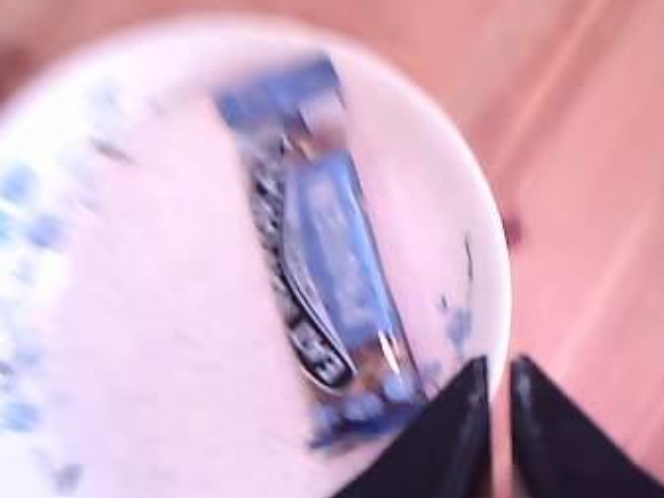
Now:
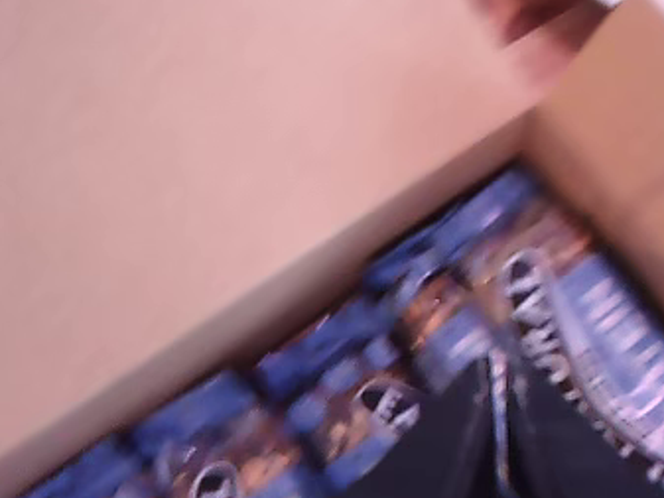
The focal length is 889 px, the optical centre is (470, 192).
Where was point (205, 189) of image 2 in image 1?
out of view
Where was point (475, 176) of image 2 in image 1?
out of view
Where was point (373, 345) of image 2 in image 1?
out of view
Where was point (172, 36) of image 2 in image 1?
out of view
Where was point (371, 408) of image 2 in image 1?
out of view
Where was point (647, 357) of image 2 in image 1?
out of view
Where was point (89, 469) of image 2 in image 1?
out of view
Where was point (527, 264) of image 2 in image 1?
out of view
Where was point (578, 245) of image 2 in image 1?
out of view
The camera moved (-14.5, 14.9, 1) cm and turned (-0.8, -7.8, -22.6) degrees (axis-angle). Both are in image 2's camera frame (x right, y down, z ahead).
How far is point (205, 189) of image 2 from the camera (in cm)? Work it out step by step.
Match in image 1: out of view, so can't triangulate
Estimated depth ≈ 21.5 cm
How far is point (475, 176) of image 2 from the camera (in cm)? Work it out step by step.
Match in image 1: out of view, so can't triangulate
Estimated depth ≈ 26.8 cm
